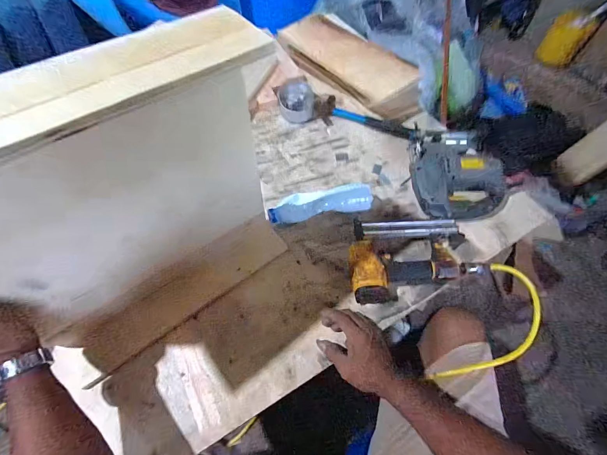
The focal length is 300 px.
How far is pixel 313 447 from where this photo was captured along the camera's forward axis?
33.35 inches

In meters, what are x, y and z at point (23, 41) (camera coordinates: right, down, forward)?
(-0.913, -0.607, 0.973)

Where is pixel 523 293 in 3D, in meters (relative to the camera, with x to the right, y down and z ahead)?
(0.412, 0.124, 0.557)

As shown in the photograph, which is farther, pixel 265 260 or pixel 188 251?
pixel 265 260

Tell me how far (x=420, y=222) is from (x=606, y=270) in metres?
1.303

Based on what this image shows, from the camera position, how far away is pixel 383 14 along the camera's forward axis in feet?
4.067

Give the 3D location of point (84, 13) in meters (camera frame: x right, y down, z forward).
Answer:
(-0.730, -0.716, 0.994)

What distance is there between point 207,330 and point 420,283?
1.323 ft

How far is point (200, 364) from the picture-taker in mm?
499

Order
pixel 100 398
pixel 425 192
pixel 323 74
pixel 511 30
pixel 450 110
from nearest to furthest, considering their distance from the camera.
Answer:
pixel 100 398
pixel 425 192
pixel 323 74
pixel 450 110
pixel 511 30

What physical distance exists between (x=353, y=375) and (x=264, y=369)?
0.478 ft

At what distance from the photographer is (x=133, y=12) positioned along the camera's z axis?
1.090 m

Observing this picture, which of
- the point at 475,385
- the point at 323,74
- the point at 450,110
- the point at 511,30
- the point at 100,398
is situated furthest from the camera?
the point at 511,30

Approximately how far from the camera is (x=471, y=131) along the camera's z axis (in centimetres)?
157.7

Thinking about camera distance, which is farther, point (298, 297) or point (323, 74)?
point (323, 74)

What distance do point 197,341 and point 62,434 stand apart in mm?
207

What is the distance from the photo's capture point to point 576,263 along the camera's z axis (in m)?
1.384

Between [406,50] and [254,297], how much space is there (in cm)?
124.6

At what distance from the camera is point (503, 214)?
654 millimetres

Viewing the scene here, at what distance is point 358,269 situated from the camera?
52.6 cm

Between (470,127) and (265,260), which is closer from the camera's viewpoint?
(265,260)

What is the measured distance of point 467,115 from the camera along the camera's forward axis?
5.151 ft

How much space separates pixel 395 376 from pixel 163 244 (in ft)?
1.382
